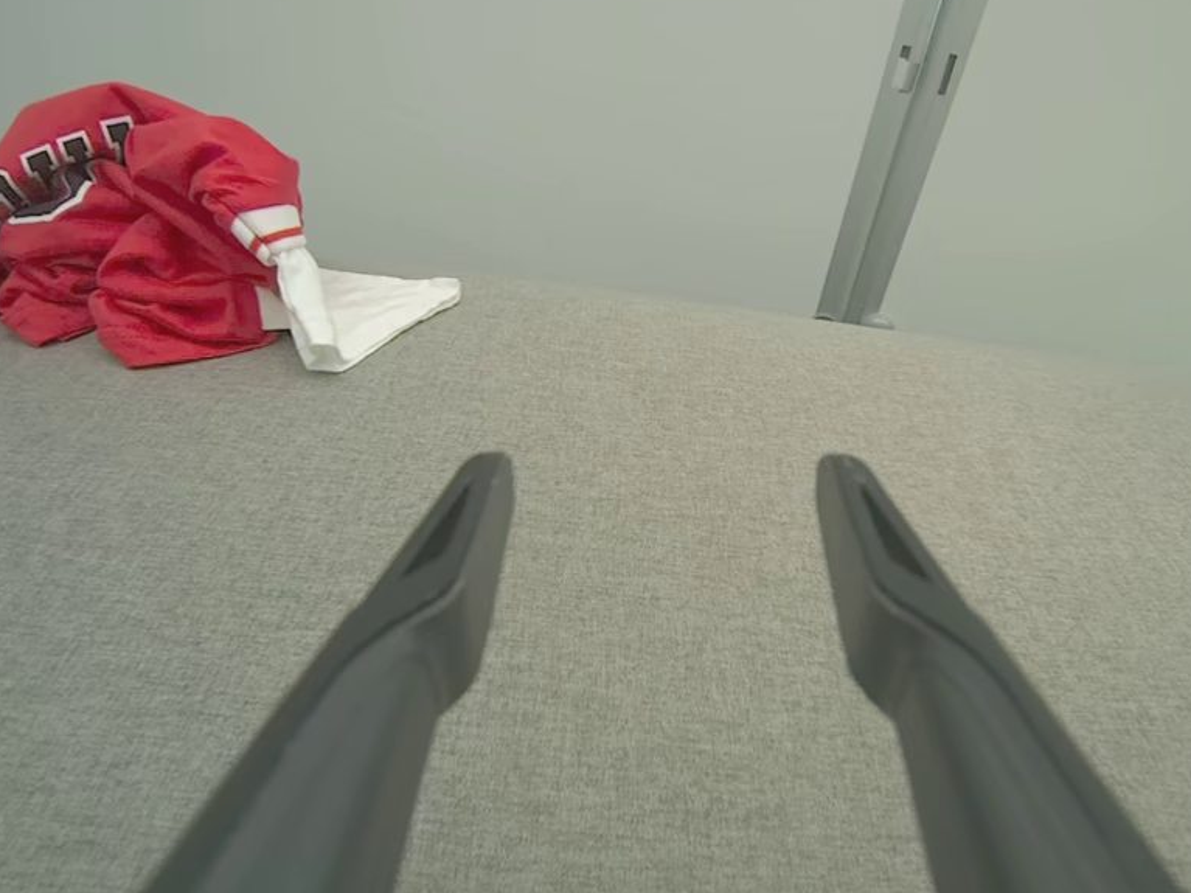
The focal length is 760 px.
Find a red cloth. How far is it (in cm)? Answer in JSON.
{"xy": [114, 230], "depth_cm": 32.2}
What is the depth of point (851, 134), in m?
0.708
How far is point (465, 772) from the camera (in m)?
0.189
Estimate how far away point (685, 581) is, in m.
0.249
